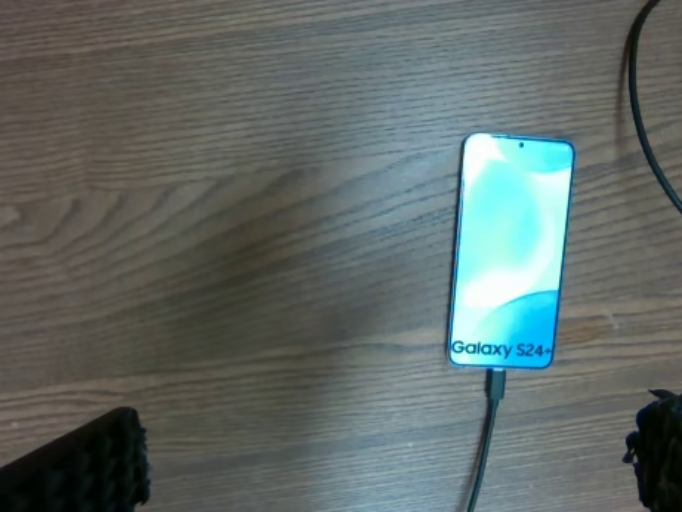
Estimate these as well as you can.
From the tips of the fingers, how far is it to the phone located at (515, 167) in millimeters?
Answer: 261
